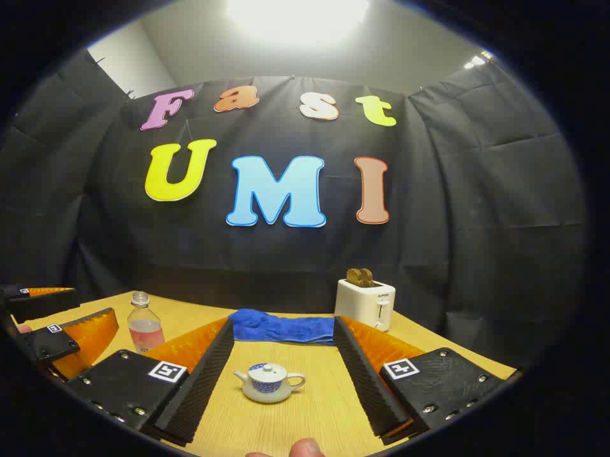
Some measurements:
The z-distance from the camera to the spot at x=320, y=242 is 709 millimeters.
Looking through the camera, the spot at x=309, y=158 is about 743 millimeters away.
The spot at x=155, y=119 has a depth from the camera of 678 millimeters.
Looking through the camera, the spot at x=308, y=196 is about 717 millimeters away.
